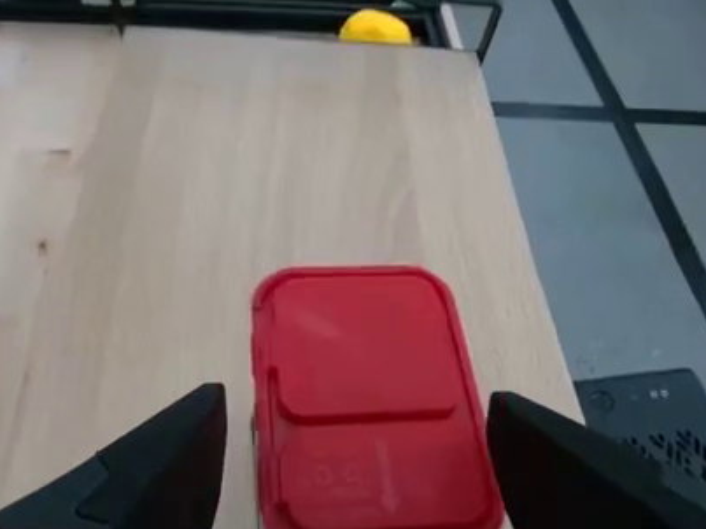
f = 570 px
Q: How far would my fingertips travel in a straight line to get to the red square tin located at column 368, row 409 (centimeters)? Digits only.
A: 0.4
